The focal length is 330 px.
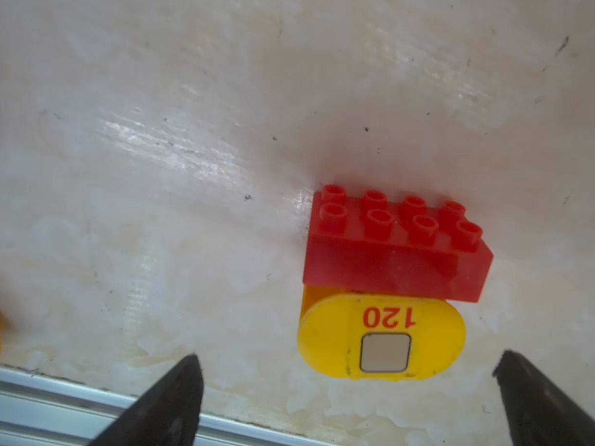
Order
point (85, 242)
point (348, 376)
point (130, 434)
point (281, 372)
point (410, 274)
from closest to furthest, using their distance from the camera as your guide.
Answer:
point (130, 434)
point (410, 274)
point (348, 376)
point (85, 242)
point (281, 372)

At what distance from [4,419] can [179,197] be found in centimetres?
16.3

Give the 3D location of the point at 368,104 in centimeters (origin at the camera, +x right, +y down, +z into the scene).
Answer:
(2.7, -4.1, 11.5)

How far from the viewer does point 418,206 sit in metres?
0.119

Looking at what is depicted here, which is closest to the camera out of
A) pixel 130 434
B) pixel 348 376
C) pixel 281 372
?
pixel 130 434

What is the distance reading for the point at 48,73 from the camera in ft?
0.407

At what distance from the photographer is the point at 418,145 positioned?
0.120m

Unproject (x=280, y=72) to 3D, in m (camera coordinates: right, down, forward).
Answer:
(-0.006, -0.050, 0.114)

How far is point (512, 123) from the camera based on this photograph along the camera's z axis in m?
0.111

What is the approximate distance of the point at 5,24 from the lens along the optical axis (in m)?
0.118

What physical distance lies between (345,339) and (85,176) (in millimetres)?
116

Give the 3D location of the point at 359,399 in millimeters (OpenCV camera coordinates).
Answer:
(36, 90, 186)

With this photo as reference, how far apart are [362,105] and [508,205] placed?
75 mm

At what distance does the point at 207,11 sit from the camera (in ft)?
0.354

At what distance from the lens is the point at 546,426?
7.1cm

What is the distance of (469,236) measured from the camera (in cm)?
10.6

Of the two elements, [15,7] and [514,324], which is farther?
[514,324]

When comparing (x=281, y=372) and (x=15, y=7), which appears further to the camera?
(x=281, y=372)

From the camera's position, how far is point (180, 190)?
0.139 m

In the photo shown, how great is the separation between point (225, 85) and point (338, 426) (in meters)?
0.181

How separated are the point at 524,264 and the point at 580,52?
3.38 inches

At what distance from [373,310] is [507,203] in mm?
72
